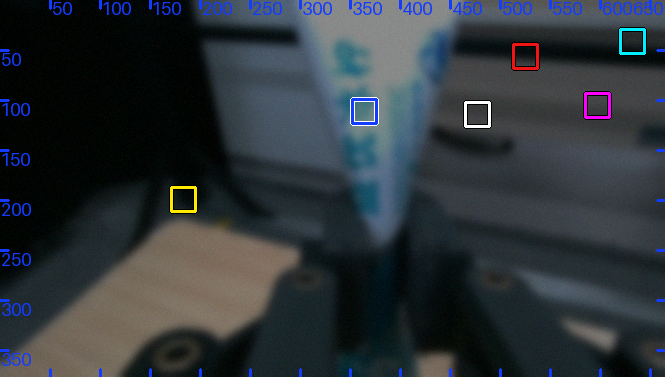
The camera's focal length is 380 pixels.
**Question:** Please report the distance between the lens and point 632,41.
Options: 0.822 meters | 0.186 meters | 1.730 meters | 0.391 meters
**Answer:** 0.822 meters

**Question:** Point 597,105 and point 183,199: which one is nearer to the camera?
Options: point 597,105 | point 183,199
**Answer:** point 597,105

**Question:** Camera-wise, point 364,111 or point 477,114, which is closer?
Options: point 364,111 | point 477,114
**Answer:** point 364,111

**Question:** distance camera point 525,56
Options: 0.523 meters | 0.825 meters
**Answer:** 0.825 meters

